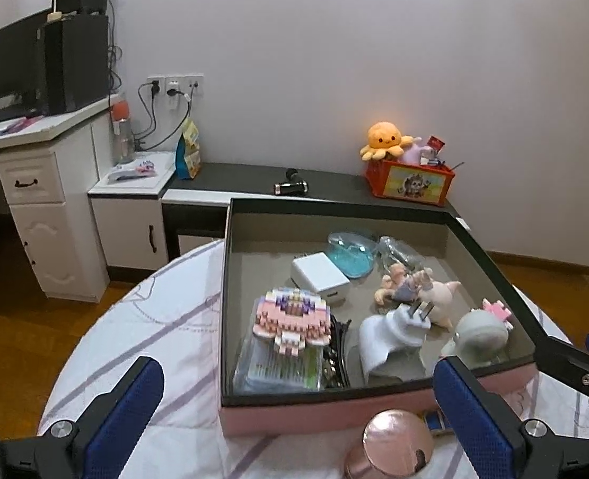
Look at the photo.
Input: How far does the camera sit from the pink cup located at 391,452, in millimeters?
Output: The depth is 151 mm.
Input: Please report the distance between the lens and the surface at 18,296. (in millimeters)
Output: Somewhere near 1079 mm.
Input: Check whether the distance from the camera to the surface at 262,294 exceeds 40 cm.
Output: No
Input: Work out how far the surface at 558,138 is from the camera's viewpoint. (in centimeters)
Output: Around 129.2 cm.
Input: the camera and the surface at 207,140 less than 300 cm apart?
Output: Yes
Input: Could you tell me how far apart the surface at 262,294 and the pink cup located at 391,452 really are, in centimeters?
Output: The distance is about 19.2 cm.
